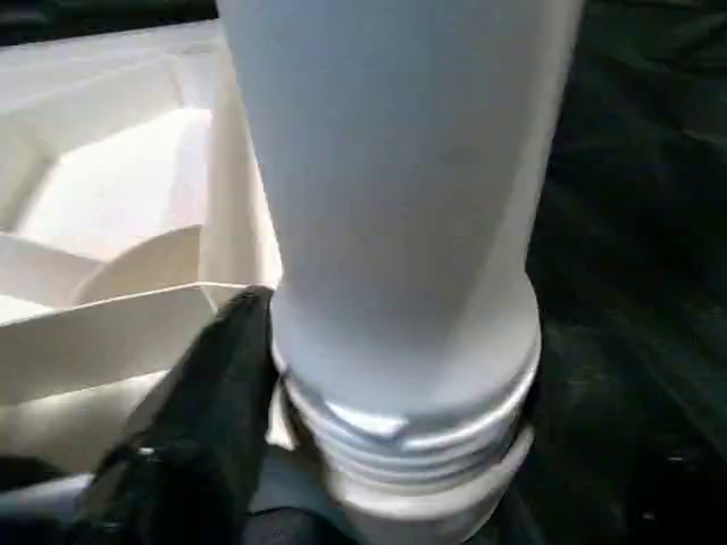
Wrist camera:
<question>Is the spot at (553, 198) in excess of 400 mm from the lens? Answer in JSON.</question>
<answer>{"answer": false}</answer>
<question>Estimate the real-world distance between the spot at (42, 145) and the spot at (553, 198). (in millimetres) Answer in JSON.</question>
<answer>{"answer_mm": 339}</answer>
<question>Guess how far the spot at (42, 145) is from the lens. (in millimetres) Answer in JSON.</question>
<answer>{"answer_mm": 317}</answer>
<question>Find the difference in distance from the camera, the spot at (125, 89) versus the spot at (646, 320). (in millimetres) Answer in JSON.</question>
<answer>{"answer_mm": 172}</answer>
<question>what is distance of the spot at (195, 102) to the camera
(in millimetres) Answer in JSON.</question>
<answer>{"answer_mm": 345}</answer>
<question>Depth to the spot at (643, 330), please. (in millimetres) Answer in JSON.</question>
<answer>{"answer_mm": 163}</answer>
